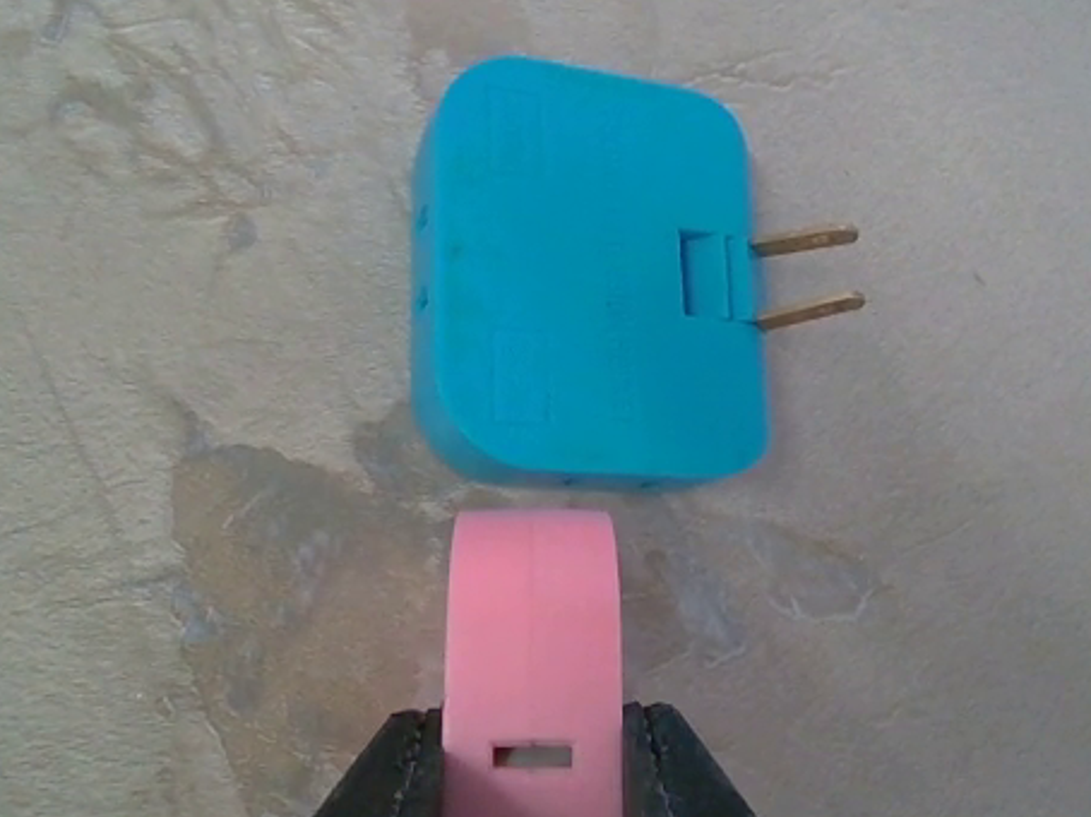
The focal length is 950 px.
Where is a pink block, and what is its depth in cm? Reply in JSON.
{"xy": [534, 611], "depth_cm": 8.9}
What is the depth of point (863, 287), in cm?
17.8
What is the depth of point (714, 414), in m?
0.143
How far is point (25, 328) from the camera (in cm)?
12.7
